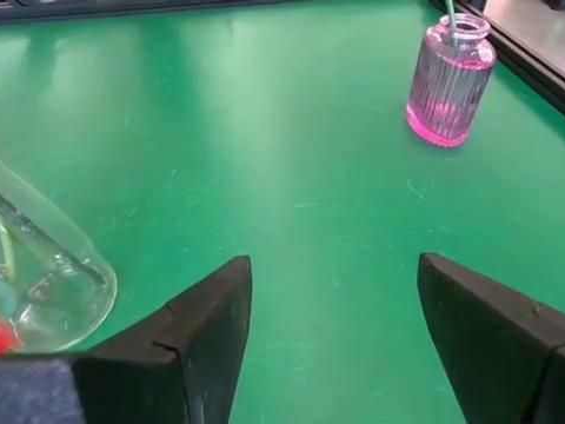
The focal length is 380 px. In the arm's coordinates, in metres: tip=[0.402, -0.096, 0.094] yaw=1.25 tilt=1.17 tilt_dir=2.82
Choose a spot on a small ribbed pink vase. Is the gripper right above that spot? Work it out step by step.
Small ribbed pink vase: at (450, 80)
Going straight down, the gripper lands at: (314, 404)
Gap right in the image ≈ 0.107 m
Gap up in the image ≈ 0.210 m
Image right, in the arm's axes = (cos(yaw), sin(yaw)) = (cos(1.25), sin(1.25)) = (0.315, 0.949)
Image up, in the arm's axes = (-sin(yaw), cos(yaw)) = (-0.949, 0.315)
Move = gap right · image right + gap up · image up = 0.107 · (0.315, 0.949) + 0.210 · (-0.949, 0.315) = (-0.166, 0.168) m
New position = tip + move = (0.402, -0.096) + (-0.166, 0.168) = (0.236, 0.072) m
Distance to move = √((-0.166)² + 0.168²) = 0.236 m
Lined up (within 0.02 m)? 0.236 ≥ 0.02, so no
